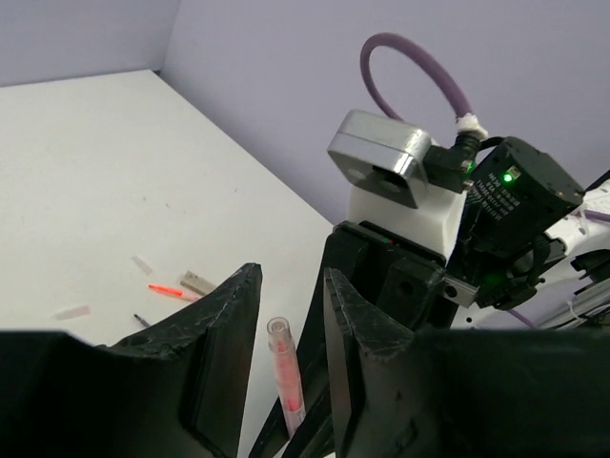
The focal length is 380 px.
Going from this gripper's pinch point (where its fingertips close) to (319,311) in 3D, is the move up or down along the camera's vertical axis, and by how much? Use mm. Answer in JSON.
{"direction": "down", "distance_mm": 24}

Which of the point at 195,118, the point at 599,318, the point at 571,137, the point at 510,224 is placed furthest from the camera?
the point at 195,118

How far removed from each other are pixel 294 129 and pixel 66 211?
0.46 meters

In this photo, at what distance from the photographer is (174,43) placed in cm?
83.6

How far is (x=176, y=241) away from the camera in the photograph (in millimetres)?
577

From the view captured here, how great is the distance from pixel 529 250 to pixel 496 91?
1.446ft

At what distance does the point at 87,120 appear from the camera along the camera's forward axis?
0.65 m

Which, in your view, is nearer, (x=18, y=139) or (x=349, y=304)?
(x=349, y=304)

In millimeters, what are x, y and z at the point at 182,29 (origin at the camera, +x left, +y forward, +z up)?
(269, 813, 445)

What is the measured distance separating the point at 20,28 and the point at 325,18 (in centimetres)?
49.4

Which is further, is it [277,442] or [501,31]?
[501,31]

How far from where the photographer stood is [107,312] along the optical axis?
1.495ft

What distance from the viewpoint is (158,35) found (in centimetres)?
80.6

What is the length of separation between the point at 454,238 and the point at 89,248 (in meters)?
0.48

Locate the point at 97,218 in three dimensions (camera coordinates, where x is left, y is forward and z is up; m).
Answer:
(0.298, 0.534, 0.021)

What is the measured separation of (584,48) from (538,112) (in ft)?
0.33

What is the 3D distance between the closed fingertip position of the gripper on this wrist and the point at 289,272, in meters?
0.51

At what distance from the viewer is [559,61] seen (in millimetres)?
556

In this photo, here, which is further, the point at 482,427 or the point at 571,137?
the point at 571,137

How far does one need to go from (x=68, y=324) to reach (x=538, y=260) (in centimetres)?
48.0

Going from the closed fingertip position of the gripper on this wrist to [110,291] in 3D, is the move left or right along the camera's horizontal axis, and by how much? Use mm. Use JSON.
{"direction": "left", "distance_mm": 243}

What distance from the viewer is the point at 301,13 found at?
0.69 metres

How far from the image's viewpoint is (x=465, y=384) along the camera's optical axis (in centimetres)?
3.2

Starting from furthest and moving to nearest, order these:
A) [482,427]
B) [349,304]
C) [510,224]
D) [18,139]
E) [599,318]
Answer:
1. [599,318]
2. [18,139]
3. [510,224]
4. [349,304]
5. [482,427]

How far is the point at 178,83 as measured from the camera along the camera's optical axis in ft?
2.88

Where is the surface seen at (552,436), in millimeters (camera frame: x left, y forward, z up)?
(-19, 29, -16)

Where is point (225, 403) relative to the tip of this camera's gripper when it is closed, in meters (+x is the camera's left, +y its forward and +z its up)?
(0.014, -0.057, -0.026)
